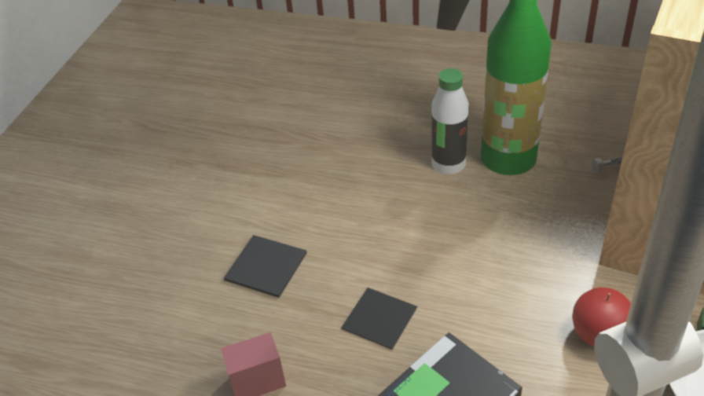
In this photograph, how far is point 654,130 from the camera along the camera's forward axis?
0.802 metres

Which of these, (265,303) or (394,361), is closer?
(394,361)

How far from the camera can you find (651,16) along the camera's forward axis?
122.1cm

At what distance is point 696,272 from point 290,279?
0.525 meters

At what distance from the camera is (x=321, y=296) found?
3.128 ft

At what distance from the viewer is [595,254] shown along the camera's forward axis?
97.1cm

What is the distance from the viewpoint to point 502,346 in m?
0.887

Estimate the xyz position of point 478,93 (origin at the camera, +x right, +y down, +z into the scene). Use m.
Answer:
(0.190, -0.157, 1.209)

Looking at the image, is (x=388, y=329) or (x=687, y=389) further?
(x=388, y=329)

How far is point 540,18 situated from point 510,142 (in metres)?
0.169

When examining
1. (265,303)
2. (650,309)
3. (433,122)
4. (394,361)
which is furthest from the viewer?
(433,122)

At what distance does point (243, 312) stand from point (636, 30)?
74.9cm

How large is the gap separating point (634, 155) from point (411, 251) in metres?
0.293

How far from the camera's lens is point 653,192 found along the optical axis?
854 mm

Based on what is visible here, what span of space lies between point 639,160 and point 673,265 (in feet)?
1.008

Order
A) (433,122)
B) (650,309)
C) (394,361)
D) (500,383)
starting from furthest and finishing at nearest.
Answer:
(433,122), (394,361), (500,383), (650,309)

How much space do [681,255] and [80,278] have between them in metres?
0.722

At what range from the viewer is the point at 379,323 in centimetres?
91.7

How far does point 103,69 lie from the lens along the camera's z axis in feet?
4.323

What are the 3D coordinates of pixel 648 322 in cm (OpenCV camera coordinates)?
(21.9, 9.2, 59.8)

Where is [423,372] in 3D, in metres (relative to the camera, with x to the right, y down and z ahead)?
(0.073, 0.177, 0.823)

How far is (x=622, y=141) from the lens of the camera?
111.2cm

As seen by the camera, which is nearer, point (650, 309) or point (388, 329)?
point (650, 309)
